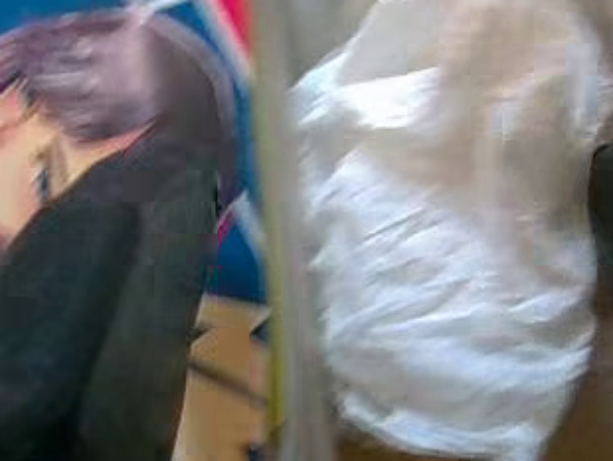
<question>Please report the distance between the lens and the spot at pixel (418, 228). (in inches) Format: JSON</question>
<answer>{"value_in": 3.9}</answer>
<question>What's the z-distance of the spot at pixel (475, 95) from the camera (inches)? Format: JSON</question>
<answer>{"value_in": 3.9}</answer>
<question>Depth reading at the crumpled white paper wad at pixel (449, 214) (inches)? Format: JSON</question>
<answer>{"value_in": 3.9}</answer>
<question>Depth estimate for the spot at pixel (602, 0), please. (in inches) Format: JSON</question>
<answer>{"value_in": 3.8}</answer>
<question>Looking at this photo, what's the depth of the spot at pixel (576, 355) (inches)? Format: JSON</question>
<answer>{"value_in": 3.7}</answer>
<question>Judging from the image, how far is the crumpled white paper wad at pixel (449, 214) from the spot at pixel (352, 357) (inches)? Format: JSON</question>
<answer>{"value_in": 0.9}</answer>
